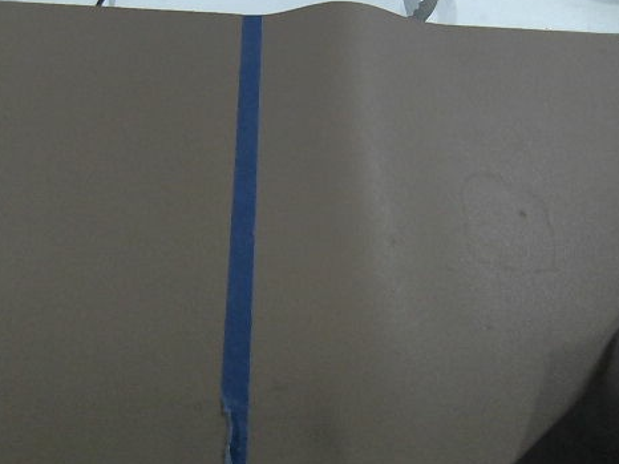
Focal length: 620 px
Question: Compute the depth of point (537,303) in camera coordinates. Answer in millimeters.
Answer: 252 millimeters or so.

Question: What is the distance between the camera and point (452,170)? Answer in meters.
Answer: Estimated at 0.280 meters.

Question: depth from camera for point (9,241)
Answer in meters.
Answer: Somewhere near 0.242 meters.

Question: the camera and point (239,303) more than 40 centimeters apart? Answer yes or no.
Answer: no

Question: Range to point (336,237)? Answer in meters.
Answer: That's 0.258 meters.

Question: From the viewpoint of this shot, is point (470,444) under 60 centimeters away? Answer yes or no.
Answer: yes

